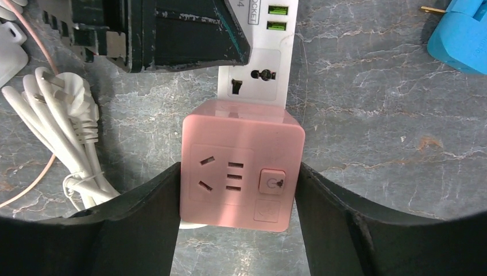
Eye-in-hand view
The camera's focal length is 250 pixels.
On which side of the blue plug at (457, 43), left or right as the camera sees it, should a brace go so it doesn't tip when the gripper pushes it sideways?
right
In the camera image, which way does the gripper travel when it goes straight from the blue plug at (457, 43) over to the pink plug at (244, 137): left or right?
left
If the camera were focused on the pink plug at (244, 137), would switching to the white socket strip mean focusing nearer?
no
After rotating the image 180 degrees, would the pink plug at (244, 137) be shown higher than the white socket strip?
yes
